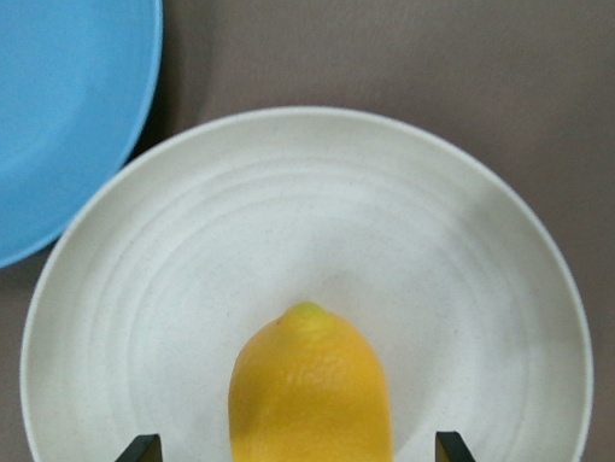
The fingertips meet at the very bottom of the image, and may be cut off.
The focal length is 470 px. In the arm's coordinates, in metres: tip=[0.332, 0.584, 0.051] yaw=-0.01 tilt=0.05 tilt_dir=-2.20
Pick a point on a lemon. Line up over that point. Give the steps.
Lemon: at (311, 444)
Going straight down, the gripper lands at: (299, 440)
Gap right in the picture ≈ 0.005 m
Gap up in the picture ≈ -0.001 m
Picture right, in the arm's axes = (cos(yaw), sin(yaw)) = (cos(-0.01), sin(-0.01)) = (1.000, -0.010)
Picture up, in the arm's axes = (-sin(yaw), cos(yaw)) = (0.010, 1.000)
Move = gap right · picture right + gap up · picture up = 0.005 · (1.000, -0.010) + (-0.001) · (0.010, 1.000) = (0.005, -0.001) m
Target = tip + move = (0.332, 0.584) + (0.005, -0.001) = (0.337, 0.583) m
Distance to move = √(0.005² + (-0.001)²) = 0.005 m
Already lined up (within 0.02 m)? 0.005 < 0.02, so yes
